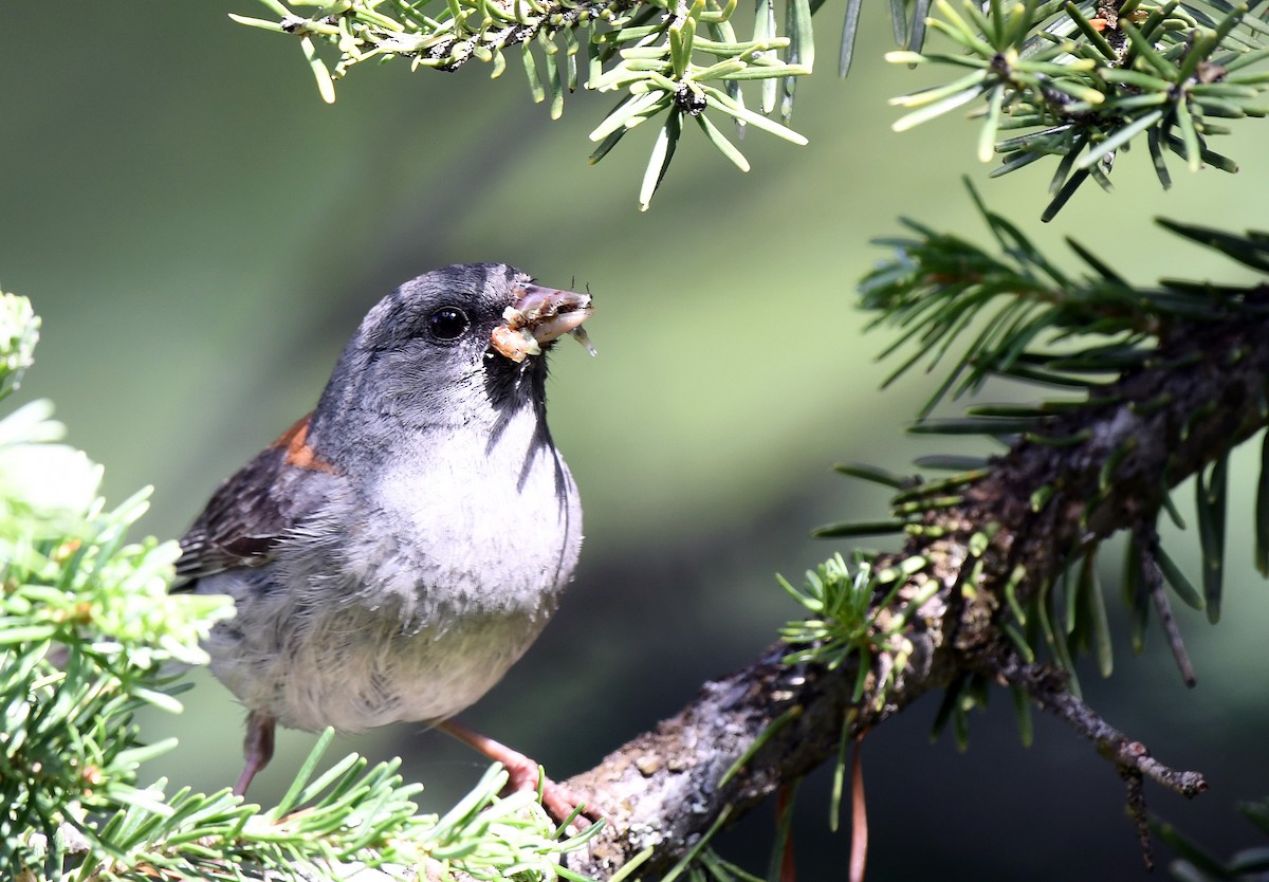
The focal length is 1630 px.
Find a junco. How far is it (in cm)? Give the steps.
Pixel: (399, 522)
Edge pixels: (242, 789), (520, 272)
Size in pixels = sqrt((520 - 242)^2 + (789 - 272)^2) = 587 px
Real size ≈ 9.5 cm
Distance = focal length * real size / size in pixels = 1630 * 9.5 / 587 = 26.4 cm
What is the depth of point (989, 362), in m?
0.20
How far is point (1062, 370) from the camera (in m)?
0.21
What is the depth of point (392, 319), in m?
0.27
